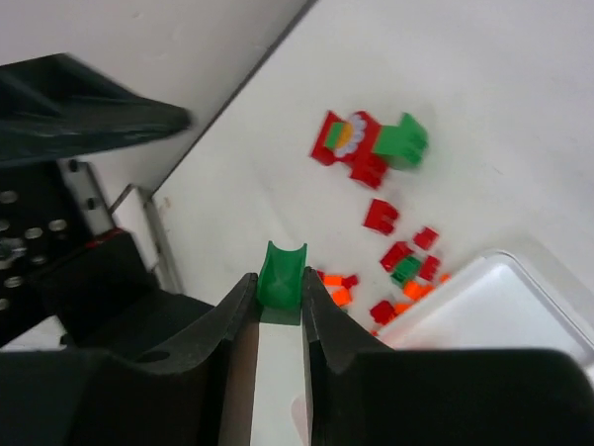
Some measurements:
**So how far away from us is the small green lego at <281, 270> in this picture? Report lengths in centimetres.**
approx. 13.2 centimetres

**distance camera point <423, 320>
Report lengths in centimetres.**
approx. 37.6 centimetres

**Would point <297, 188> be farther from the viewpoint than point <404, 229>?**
yes

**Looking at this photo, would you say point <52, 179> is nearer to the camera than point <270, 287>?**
no

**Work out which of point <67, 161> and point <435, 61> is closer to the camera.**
point <67, 161>

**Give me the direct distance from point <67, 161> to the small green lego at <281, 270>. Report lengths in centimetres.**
approx. 12.1 centimetres

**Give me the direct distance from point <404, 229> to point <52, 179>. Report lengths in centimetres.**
approx. 33.0 centimetres

